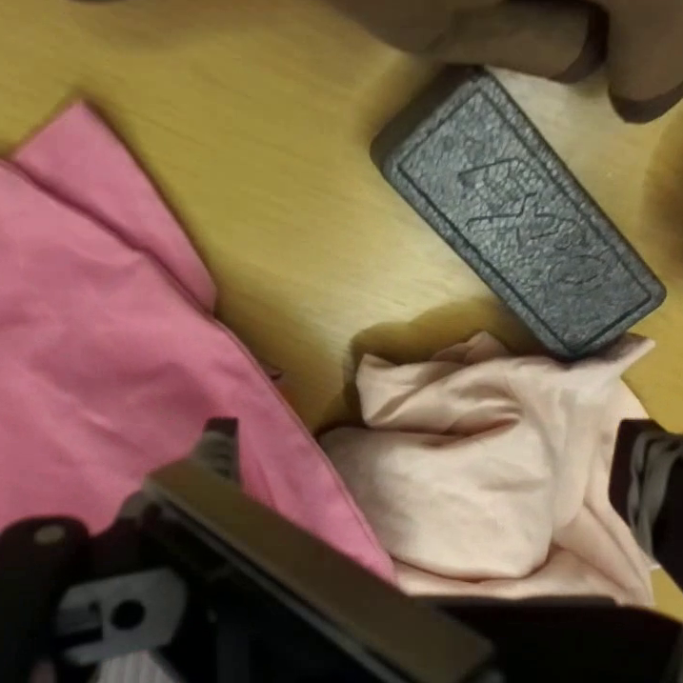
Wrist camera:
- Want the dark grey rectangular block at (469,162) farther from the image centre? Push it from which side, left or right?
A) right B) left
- B
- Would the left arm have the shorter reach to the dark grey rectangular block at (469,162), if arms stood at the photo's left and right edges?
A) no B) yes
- A
